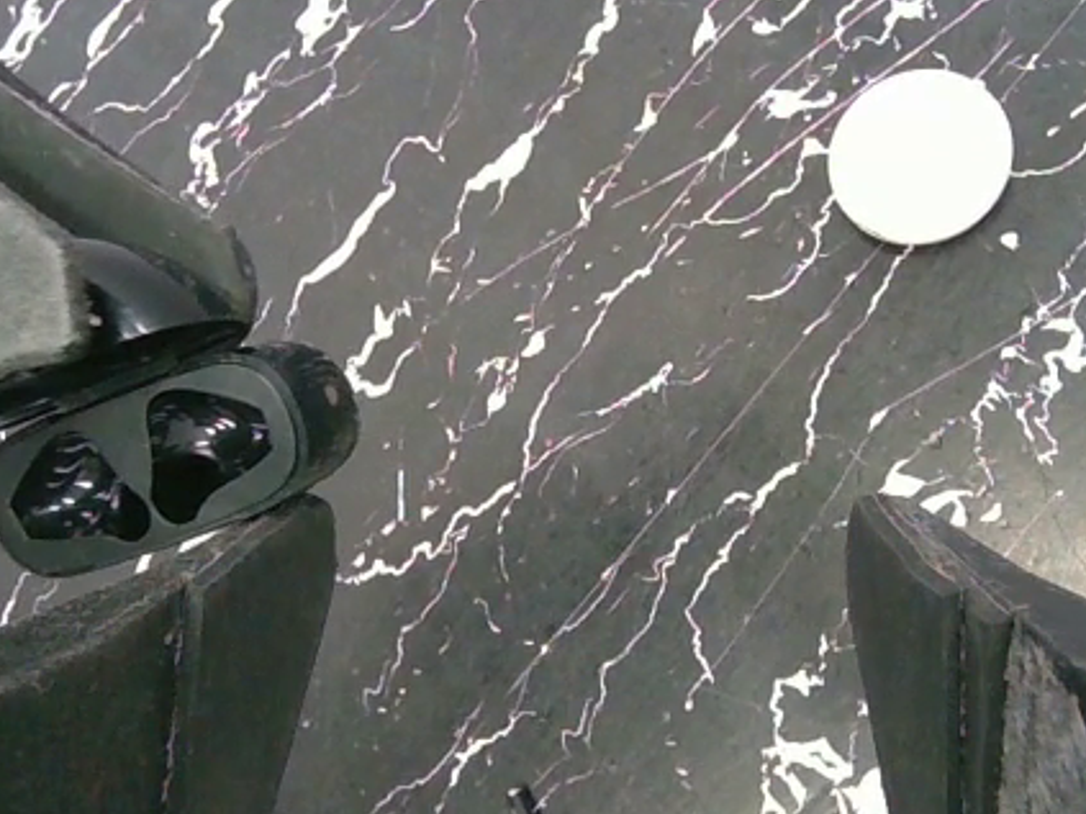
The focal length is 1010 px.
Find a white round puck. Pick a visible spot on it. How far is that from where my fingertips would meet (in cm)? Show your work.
Where the fingertips would meet: at (588, 511), depth ~ 14.9 cm
White round puck: at (925, 142), depth ~ 27.5 cm
Ahead = object depth - fingertip depth = 27.5 - 14.9 = 12.6 cm
Right of the fingertips ~ 8.5 cm
Down from the fingertips ~ -8.6 cm
Straight-line distance = sqrt(ahead**2 + right**2 + down**2) = sqrt(12.6**2 + 8.5**2 + (-8.6)**2) = 17.5 cm
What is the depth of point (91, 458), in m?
0.120
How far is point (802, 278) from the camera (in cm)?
29.7
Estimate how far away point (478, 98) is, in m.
0.362
